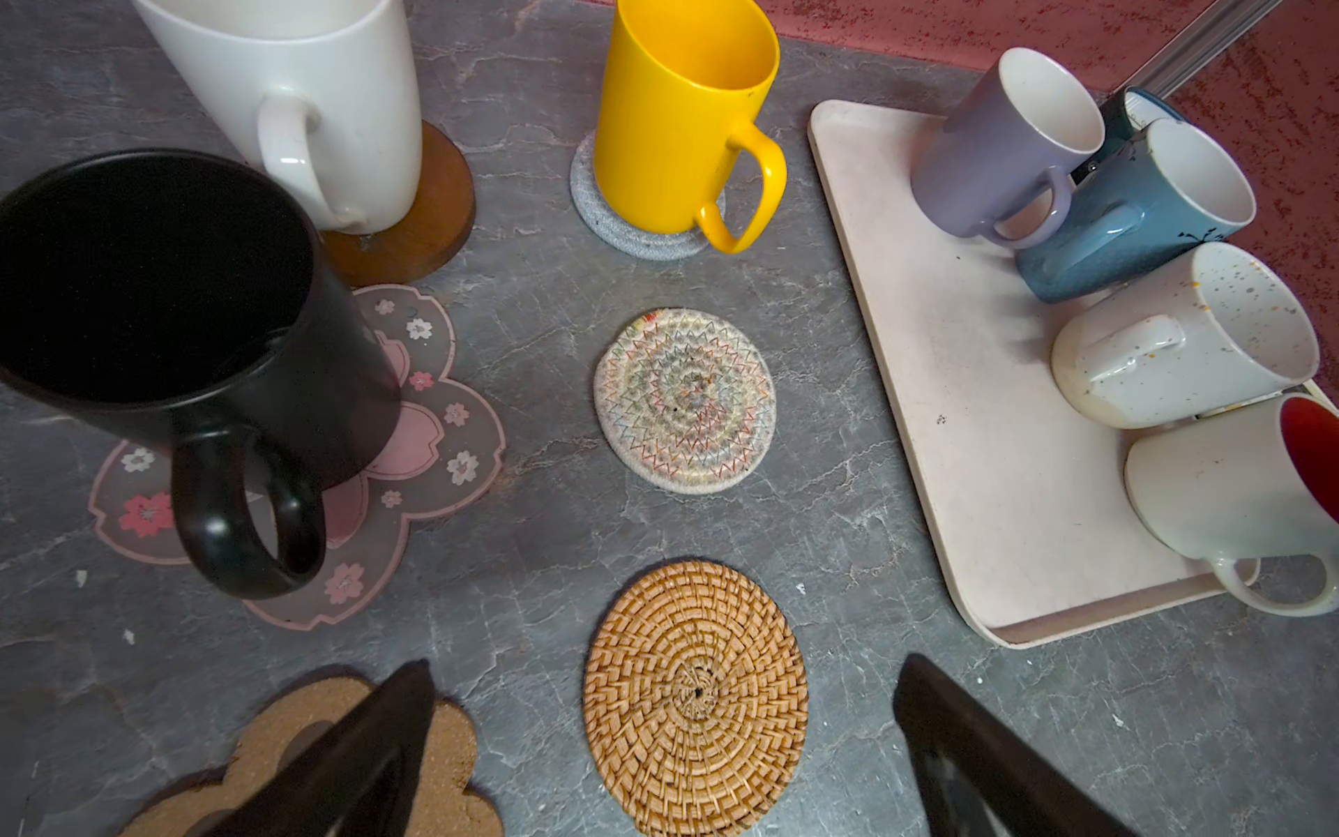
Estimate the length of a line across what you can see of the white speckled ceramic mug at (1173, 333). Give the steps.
True size ~ 8.6 cm
Edge pixels: (1145, 276), (1211, 409)
Size in pixels = sqrt((1211 - 1145)**2 + (409 - 276)**2) = 148 px
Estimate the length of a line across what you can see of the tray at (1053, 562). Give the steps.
True size ~ 38.3 cm
Edge pixels: (880, 107), (1100, 625)
Size in pixels = sqrt((1100 - 880)**2 + (625 - 107)**2) = 563 px
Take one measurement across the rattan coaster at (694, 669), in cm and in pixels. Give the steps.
True size ~ 10.6 cm
Edge pixels: (584, 698), (807, 698)
Size in pixels = 807 - 584 = 223 px
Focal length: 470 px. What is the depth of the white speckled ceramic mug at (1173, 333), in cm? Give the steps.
Distance from the camera = focal length * true size / size in pixels = 470 * 8.6 / 148 = 27.3 cm
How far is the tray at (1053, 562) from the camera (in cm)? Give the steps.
Distance from the camera = focal length * true size / size in pixels = 470 * 38.3 / 563 = 32.0 cm
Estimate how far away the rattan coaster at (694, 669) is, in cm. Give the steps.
Distance from the camera = focal length * true size / size in pixels = 470 * 10.6 / 223 = 22.3 cm
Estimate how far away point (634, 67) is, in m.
0.211
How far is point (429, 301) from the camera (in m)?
0.250
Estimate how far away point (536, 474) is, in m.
0.237
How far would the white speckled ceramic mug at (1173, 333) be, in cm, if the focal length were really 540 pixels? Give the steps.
Distance from the camera = focal length * true size / size in pixels = 540 * 8.6 / 148 = 31.4 cm
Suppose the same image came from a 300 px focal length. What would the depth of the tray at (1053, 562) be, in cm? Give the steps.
Distance from the camera = focal length * true size / size in pixels = 300 * 38.3 / 563 = 20.4 cm
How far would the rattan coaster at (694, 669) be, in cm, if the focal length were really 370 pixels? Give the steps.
Distance from the camera = focal length * true size / size in pixels = 370 * 10.6 / 223 = 17.6 cm
